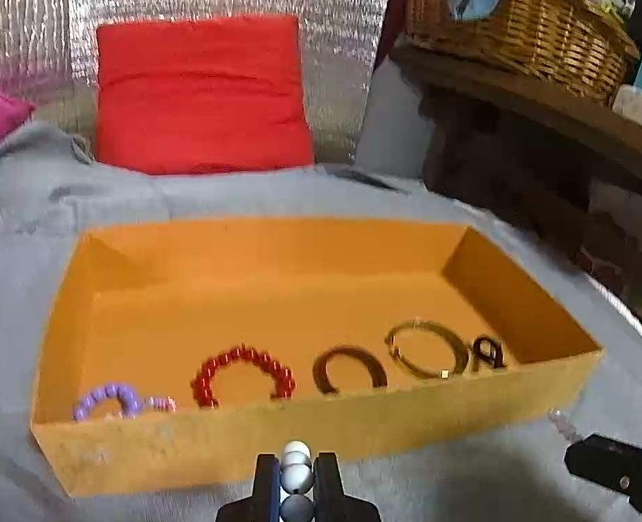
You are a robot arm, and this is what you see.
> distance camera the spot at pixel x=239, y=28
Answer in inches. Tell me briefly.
Approximately 30.6 inches.
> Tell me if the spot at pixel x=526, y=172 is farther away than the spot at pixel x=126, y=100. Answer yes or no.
Yes
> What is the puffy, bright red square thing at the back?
A cushion.
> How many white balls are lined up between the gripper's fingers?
There are three of them.
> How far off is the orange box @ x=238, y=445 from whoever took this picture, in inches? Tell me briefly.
7.2 inches, roughly.
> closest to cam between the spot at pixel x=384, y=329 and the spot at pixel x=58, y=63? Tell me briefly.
The spot at pixel x=384, y=329.
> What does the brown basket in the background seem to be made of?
It seems to be made of woven wicker.
